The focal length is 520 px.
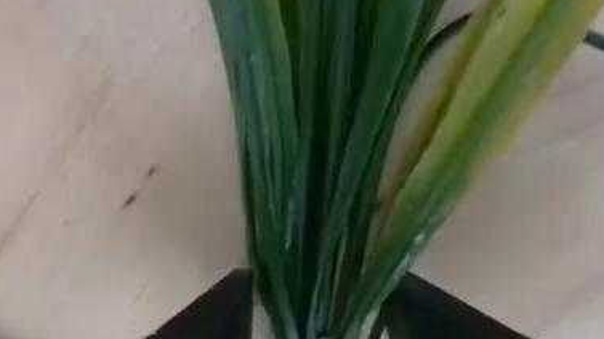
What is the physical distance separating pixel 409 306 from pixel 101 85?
0.213ft

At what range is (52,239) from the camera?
9.5 cm

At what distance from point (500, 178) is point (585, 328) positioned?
38 mm

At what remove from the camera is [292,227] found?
93 millimetres

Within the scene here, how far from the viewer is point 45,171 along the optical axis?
0.09 meters

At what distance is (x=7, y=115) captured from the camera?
0.09 m

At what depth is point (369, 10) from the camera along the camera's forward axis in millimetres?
85

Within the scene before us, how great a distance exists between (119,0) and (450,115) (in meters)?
0.06

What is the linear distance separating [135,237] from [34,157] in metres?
0.02

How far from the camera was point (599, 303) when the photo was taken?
0.10 metres

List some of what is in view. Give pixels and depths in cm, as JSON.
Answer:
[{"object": "bundled green stems", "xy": [316, 229], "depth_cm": 9.4}]

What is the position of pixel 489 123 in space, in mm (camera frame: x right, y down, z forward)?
(31, -7, 90)

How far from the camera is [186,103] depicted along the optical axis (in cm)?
8.6

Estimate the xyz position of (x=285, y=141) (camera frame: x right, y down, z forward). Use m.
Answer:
(-0.003, -0.005, 0.089)

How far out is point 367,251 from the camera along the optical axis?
9.7cm
